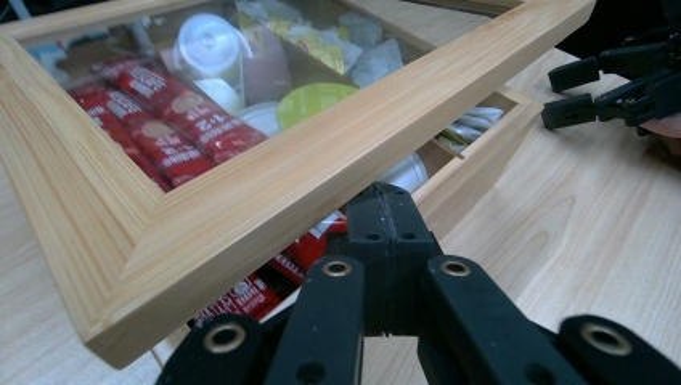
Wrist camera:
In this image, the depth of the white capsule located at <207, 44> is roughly 220 millimeters.
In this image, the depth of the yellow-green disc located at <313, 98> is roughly 176 millimeters.
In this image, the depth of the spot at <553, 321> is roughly 201 millimeters.
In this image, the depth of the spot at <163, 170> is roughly 146 millimeters.
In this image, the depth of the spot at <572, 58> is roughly 409 millimeters.
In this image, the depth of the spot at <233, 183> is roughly 85 millimeters.
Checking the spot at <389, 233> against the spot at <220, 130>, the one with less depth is the spot at <389, 233>.
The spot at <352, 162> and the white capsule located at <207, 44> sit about 179 millimeters from each other.
